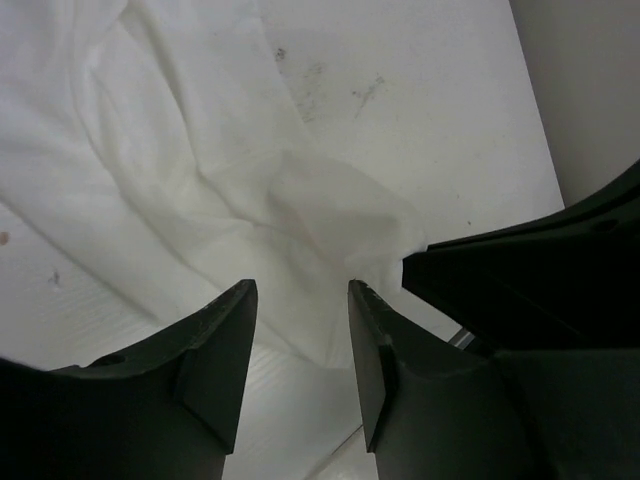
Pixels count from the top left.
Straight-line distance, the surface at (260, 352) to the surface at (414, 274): 120mm.
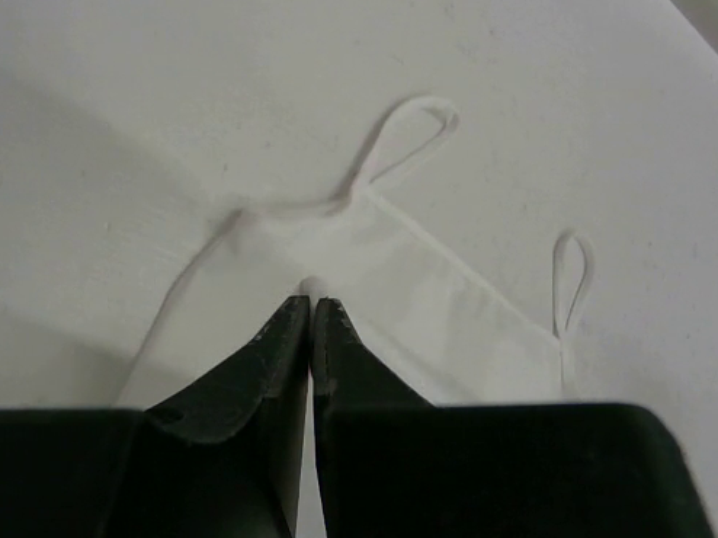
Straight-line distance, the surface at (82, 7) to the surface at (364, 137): 160mm.
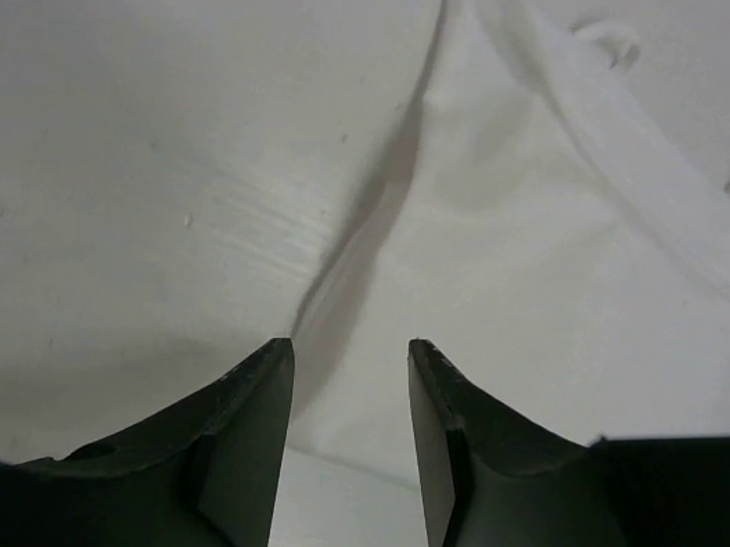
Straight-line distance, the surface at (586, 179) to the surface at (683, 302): 109mm.
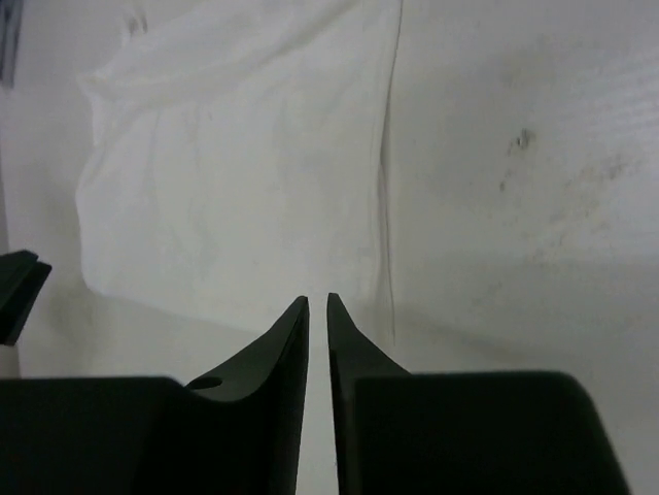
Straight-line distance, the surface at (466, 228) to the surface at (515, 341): 50mm.
